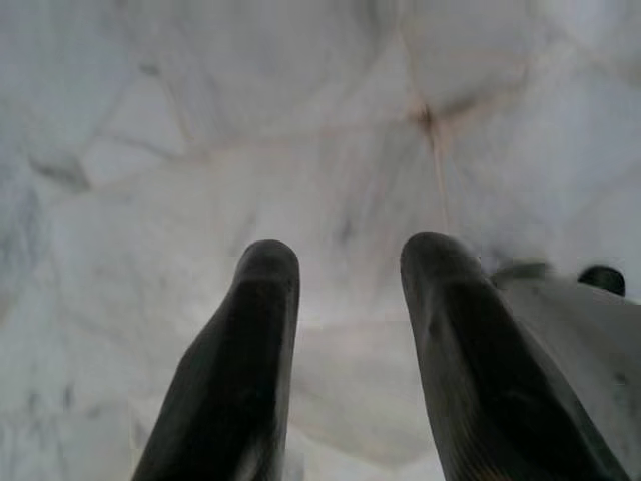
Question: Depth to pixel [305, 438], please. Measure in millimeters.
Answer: Maybe 695 millimeters.

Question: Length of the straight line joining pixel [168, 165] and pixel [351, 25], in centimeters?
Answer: About 37.5 centimeters.

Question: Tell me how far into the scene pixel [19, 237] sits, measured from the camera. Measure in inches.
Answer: Its depth is about 30.5 inches.

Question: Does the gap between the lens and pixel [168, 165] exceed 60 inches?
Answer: no

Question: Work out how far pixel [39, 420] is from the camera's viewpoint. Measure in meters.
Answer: It's about 0.808 meters away.

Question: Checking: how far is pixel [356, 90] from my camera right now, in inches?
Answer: Close to 25.2 inches.

